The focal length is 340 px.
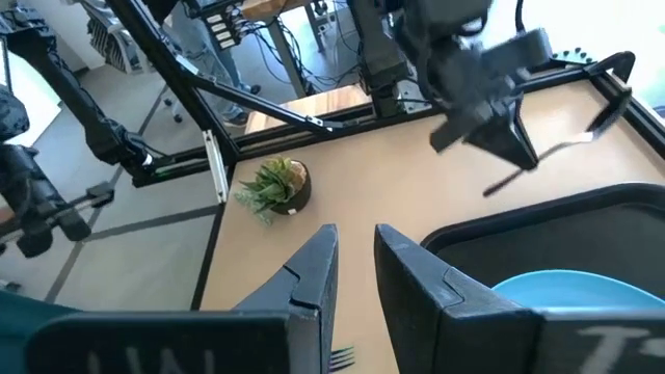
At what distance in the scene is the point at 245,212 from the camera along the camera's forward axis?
658 mm

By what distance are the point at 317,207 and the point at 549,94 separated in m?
0.480

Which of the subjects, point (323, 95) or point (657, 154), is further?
point (323, 95)

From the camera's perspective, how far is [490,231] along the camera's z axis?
477 millimetres

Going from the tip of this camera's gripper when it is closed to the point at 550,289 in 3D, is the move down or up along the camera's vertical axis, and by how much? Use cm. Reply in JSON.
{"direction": "down", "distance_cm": 10.6}

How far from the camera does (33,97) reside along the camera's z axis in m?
3.454

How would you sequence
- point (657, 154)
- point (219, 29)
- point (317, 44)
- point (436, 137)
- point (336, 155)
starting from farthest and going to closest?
point (317, 44) > point (219, 29) > point (336, 155) > point (657, 154) > point (436, 137)

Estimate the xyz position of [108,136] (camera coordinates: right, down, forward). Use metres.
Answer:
(-0.517, -0.115, 0.774)

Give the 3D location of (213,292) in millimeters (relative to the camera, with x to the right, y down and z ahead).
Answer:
(-196, 180, 561)

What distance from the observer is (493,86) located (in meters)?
0.338

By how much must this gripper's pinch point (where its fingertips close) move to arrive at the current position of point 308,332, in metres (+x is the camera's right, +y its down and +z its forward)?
(-0.014, 0.004, -0.059)

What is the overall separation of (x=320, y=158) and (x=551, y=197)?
407mm

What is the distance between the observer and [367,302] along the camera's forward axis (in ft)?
1.554

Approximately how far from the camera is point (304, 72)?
190.0cm

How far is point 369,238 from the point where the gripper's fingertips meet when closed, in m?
0.437

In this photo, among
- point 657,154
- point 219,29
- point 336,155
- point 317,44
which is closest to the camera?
point 657,154

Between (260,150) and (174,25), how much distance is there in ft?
4.904

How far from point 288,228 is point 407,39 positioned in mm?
373

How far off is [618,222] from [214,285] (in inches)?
23.94

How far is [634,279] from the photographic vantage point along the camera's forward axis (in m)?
0.393

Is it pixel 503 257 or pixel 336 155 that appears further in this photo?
pixel 336 155

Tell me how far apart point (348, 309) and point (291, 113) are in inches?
15.66

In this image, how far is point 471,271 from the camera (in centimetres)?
45.7

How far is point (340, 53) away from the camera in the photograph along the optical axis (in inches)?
103.21

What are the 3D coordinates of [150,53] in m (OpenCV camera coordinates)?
(-0.322, -0.237, 0.594)

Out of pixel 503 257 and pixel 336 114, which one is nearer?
pixel 503 257

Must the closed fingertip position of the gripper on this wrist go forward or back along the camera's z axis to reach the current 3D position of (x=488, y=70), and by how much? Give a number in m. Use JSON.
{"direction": "forward", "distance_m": 0.221}
